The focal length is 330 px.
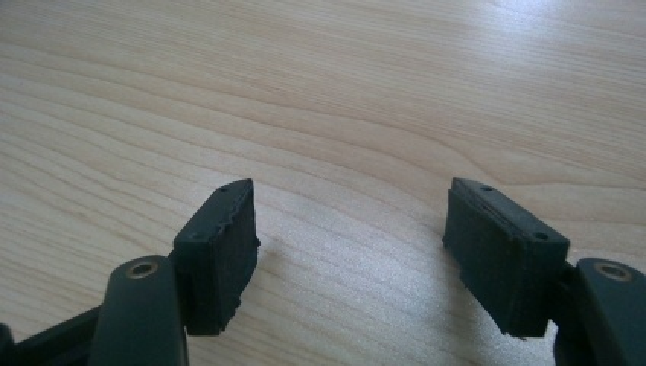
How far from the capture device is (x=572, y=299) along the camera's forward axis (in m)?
0.06

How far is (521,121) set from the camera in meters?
0.13

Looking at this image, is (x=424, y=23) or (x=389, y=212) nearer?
(x=389, y=212)

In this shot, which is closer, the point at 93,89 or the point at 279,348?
the point at 279,348

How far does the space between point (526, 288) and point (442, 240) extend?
0.145 ft

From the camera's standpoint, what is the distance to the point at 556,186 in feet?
0.38

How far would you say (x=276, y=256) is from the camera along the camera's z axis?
11.2 centimetres

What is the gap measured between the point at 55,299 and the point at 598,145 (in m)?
0.20

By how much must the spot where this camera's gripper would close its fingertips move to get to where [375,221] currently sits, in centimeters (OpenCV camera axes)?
(1.0, 0.7, 0.2)

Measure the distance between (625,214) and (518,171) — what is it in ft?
0.11

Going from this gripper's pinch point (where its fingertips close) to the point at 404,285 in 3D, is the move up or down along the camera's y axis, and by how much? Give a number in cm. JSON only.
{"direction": "down", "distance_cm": 2.5}

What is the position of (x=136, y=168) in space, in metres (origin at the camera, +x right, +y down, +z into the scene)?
(-0.078, -0.006, 0.138)

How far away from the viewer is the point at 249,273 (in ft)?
0.32

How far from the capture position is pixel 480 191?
0.271ft

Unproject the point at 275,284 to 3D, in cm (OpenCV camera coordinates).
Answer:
(-1.5, 3.3, 10.7)

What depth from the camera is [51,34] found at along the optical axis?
19.9 centimetres

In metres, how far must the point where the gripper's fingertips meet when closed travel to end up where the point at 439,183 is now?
0.04

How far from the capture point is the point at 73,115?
0.521 feet

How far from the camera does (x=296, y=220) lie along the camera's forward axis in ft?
0.39

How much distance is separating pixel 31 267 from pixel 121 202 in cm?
3.6

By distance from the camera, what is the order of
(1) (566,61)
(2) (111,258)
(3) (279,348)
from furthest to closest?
(1) (566,61), (2) (111,258), (3) (279,348)

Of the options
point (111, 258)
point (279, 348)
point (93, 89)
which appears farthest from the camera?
point (93, 89)

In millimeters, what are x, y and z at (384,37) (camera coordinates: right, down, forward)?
(31, -73, 165)

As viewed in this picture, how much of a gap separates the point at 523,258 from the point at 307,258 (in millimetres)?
65

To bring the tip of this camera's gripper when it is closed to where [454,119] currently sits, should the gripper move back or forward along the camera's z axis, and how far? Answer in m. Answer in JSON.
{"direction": "forward", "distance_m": 0.022}

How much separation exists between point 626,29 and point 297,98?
0.15 meters

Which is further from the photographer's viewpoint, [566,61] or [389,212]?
[566,61]
